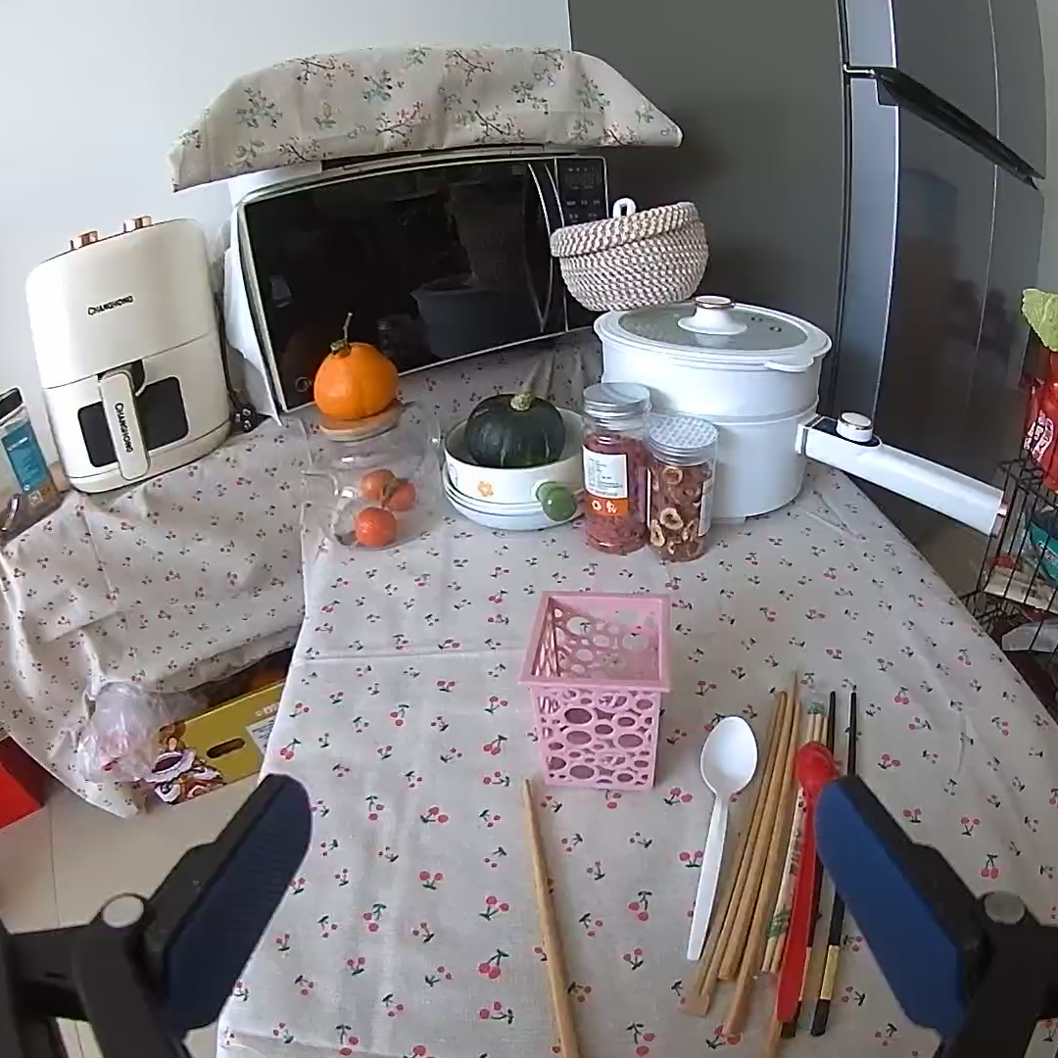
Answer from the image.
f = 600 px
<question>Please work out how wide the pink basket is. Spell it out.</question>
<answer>seven centimetres</answer>
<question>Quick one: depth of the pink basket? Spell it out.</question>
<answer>thirty centimetres</answer>
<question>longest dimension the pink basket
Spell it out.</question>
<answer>twelve centimetres</answer>
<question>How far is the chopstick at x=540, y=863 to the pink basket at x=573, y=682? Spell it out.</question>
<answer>eleven centimetres</answer>
